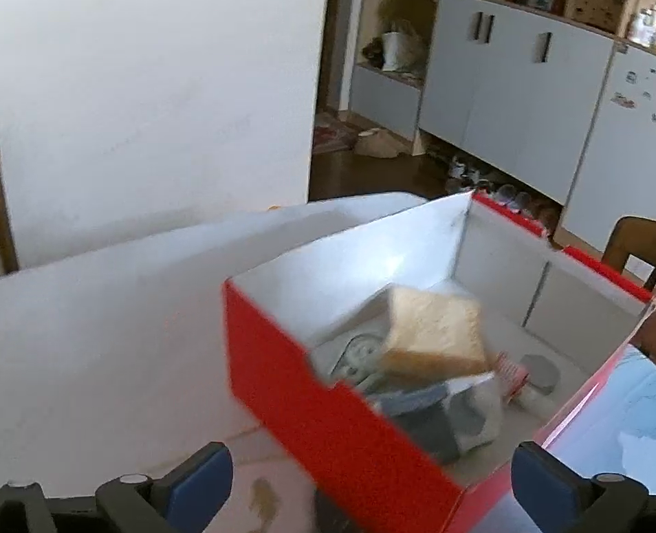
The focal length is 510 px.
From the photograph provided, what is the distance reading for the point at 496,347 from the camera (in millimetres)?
455

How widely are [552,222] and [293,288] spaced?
6.781ft

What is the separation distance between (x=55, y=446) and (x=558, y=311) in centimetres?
43.9

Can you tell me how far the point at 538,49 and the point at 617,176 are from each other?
2.120ft

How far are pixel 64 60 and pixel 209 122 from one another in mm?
409

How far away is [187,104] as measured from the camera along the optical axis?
46.12 inches

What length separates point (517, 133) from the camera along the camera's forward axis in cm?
216.2

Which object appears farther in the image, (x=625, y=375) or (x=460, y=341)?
(x=625, y=375)

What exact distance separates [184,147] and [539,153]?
1.554 meters

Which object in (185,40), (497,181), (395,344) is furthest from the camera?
(497,181)

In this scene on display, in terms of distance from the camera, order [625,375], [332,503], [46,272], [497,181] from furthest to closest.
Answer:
[497,181] → [46,272] → [625,375] → [332,503]

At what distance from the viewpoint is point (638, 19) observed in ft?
5.168

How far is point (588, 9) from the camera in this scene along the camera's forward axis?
1841mm

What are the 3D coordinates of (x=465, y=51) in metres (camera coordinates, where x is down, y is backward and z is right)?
(-1.053, -2.276, 0.636)

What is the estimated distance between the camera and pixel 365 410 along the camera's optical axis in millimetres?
253

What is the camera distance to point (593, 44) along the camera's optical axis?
173.5 centimetres

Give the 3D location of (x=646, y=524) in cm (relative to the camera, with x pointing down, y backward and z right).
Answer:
(4.6, -7.3, 5.8)

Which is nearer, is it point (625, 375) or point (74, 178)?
point (625, 375)

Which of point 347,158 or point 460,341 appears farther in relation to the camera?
point 347,158

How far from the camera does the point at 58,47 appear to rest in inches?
36.12

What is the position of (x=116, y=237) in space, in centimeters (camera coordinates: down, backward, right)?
(-8.3, -123.3, -53.6)

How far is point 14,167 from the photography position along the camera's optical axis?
0.985 metres

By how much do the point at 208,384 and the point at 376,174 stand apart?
2.276 m
